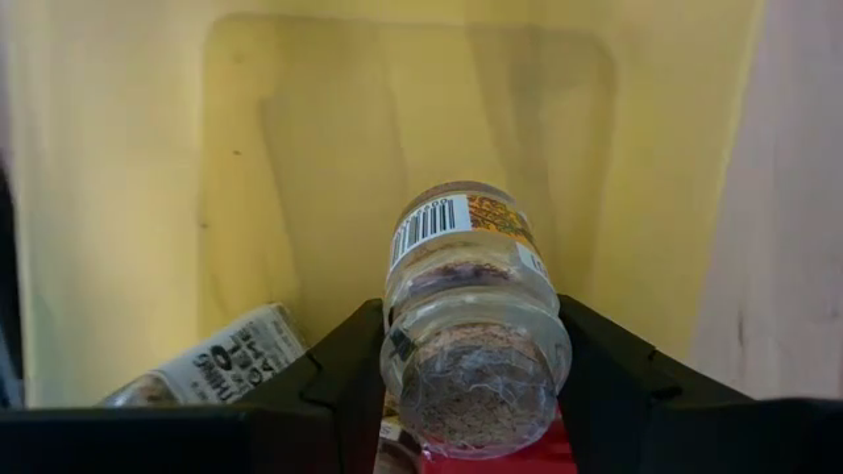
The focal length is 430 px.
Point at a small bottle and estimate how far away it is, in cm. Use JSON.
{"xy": [476, 350], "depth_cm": 7.4}
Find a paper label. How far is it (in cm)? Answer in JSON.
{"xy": [246, 353], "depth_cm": 14.7}
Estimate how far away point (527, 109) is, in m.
0.164
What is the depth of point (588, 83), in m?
0.160
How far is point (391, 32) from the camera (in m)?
0.166
